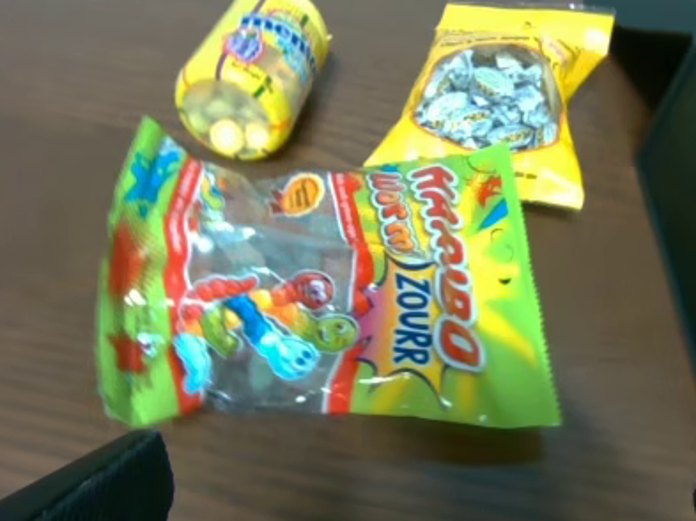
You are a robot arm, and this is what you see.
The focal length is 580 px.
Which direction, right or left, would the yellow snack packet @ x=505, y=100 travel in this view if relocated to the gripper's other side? left
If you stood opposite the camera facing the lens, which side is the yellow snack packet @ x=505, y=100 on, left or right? left
